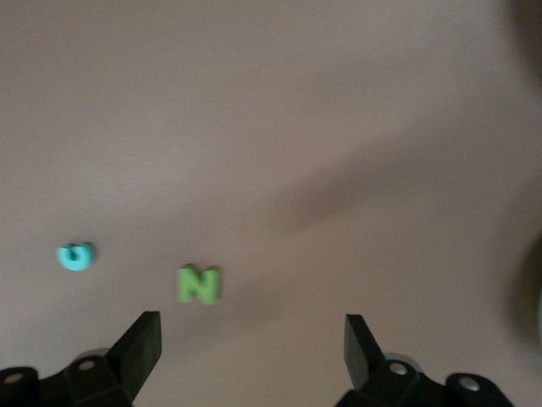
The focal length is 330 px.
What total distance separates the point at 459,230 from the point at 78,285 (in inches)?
12.78

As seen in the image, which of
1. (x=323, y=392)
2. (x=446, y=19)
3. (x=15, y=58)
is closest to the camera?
(x=446, y=19)

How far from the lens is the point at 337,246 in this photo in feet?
0.874

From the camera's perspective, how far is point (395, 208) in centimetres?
25.6

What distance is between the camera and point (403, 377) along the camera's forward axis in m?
0.101

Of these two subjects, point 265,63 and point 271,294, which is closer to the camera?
point 265,63

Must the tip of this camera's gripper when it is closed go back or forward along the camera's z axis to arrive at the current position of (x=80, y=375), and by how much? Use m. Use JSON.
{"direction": "back", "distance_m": 0.064}

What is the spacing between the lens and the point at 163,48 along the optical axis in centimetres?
23.6

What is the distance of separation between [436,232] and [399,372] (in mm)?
183

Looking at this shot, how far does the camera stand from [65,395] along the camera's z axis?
0.098 m

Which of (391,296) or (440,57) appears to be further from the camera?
(391,296)

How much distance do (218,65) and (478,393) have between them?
23.4 cm

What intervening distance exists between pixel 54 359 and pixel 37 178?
17.5 cm

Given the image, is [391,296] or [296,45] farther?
[391,296]

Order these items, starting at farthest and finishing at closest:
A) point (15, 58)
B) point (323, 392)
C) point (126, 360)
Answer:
point (323, 392), point (15, 58), point (126, 360)

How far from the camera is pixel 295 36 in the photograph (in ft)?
0.753

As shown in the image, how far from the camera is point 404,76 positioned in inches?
9.13

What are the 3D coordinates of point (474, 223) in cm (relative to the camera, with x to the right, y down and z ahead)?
(15.8, 1.3, 25.6)

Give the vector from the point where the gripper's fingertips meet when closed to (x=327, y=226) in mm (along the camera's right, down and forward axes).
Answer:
(53, -47, 98)

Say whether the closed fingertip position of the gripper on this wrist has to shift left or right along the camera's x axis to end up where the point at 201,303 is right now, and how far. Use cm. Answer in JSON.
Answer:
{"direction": "left", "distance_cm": 5.3}

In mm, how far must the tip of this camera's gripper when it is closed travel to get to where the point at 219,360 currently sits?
161

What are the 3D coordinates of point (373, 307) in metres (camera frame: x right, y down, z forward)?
(0.085, 0.085, 0.279)

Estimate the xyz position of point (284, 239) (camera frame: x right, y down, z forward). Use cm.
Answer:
(0.9, 2.6, 26.7)

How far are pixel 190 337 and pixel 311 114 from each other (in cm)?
21.8

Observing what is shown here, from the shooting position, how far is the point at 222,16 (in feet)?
0.750

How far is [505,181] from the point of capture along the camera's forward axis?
246 mm

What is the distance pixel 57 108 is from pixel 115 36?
7.2 cm
